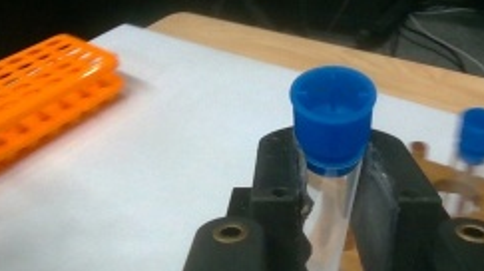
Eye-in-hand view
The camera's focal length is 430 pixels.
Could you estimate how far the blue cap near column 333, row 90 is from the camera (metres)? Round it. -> Roughly 0.07 m from the viewpoint.
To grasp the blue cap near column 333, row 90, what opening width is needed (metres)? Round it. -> Around 0.01 m, I'd say.
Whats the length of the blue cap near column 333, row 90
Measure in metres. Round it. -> I make the blue cap near column 333, row 90 about 0.02 m.
